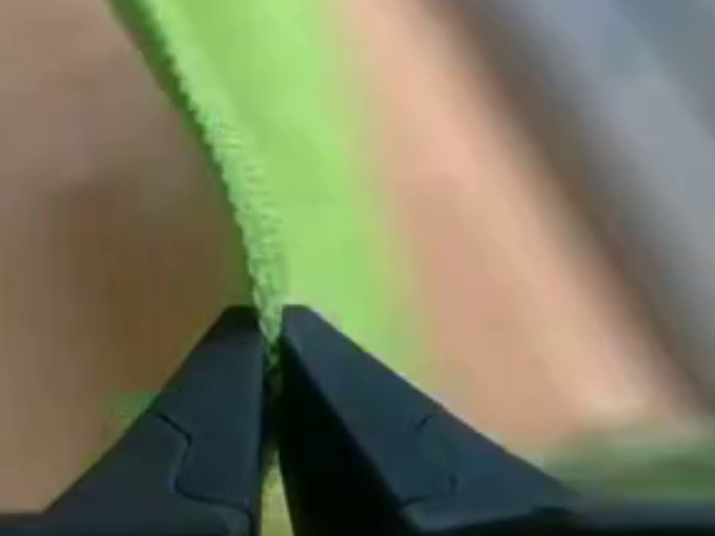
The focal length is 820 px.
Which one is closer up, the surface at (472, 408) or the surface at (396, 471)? surface at (396, 471)
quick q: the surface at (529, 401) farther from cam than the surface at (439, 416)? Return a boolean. true
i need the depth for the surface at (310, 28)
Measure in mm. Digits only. 477
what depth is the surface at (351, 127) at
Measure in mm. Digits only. 460
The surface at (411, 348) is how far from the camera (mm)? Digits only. 420
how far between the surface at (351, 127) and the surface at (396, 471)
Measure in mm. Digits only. 404
